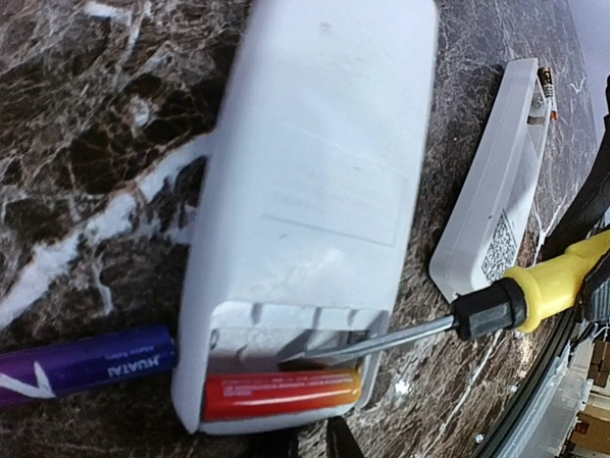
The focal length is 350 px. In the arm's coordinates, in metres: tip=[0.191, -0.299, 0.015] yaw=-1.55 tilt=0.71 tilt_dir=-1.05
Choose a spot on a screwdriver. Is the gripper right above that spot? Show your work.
Screwdriver: pixel (529, 295)
Spot straight below the gripper: (301, 422)
Error right in the image ≈ 0.040 m
Error up in the image ≈ 0.041 m
Image right, in the arm's axes = (cos(yaw), sin(yaw)) = (cos(-1.55), sin(-1.55)) = (0.021, -1.000)
Image up, in the arm's axes = (-sin(yaw), cos(yaw)) = (1.000, 0.021)
Move = error right · image right + error up · image up = 0.040 · (0.021, -1.000) + 0.041 · (1.000, 0.021) = (0.042, -0.039) m
Target = tip + move = (0.191, -0.299) + (0.042, -0.039) = (0.233, -0.338) m
Length of the move = √(0.042² + (-0.039)²) = 0.057 m
Lined up (within 0.02 m)? 0.057 ≥ 0.02, so no
